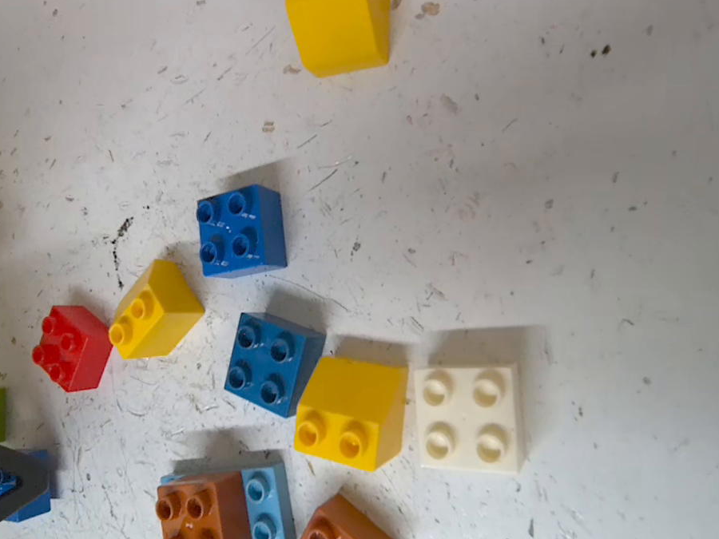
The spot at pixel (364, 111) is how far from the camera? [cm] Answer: 22.6 cm from the camera.
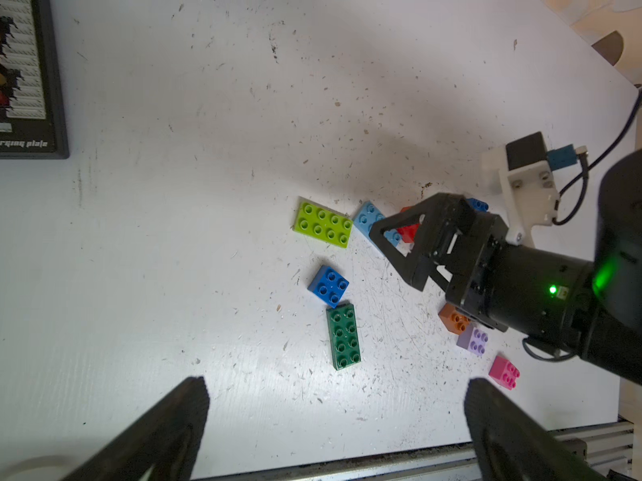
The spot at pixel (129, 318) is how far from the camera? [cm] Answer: 24.1 cm from the camera.
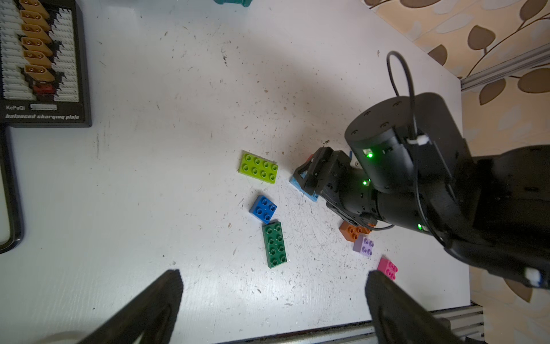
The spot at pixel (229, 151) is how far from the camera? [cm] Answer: 30.8 cm from the camera.
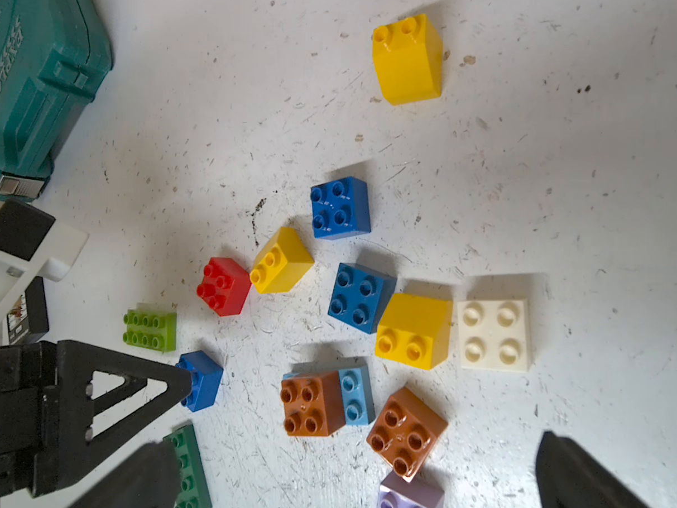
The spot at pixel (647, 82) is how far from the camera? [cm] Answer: 17.0 cm from the camera.
